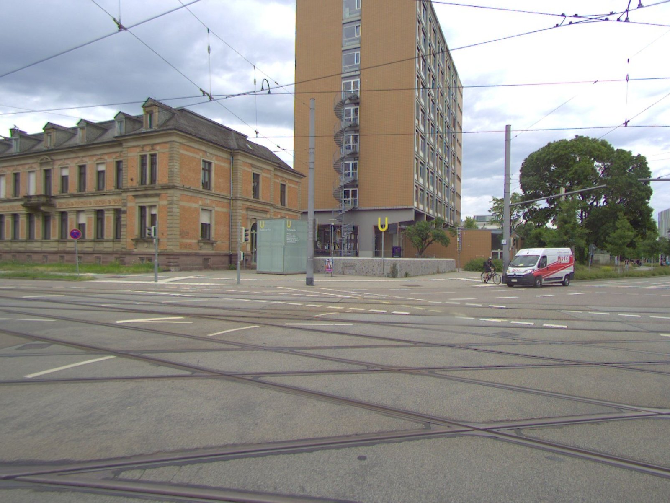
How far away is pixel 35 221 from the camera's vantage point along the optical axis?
4182 centimetres

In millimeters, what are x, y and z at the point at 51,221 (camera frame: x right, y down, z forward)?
(-27557, -2769, 40698)

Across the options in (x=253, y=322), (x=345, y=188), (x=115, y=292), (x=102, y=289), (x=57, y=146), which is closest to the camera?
(x=253, y=322)

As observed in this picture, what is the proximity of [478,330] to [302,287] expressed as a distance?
1174cm

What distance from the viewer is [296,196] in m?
50.6

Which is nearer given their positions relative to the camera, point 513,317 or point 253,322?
point 253,322

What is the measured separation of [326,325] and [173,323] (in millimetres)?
3164

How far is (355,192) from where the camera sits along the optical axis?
185 feet

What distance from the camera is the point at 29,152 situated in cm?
4179

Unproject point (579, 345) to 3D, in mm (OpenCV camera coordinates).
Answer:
(4115, 1520, 6840)

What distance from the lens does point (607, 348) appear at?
6611 mm

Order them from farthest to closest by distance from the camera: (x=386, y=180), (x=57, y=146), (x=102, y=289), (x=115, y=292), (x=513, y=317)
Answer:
(x=386, y=180)
(x=57, y=146)
(x=102, y=289)
(x=115, y=292)
(x=513, y=317)

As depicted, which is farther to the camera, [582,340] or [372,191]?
[372,191]

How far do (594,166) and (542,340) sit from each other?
61552 millimetres

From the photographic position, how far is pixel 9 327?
318 inches

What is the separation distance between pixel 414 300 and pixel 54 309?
32.9ft

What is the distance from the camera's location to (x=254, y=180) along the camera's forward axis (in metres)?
42.3

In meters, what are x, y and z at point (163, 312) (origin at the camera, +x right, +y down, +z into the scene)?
(-4.15, 1.41, 10.04)

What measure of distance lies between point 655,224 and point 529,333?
5304 centimetres

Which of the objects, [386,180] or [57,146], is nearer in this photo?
[57,146]

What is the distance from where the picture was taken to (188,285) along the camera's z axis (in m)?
19.5

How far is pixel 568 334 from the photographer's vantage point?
25.3 ft

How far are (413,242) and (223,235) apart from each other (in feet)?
76.7
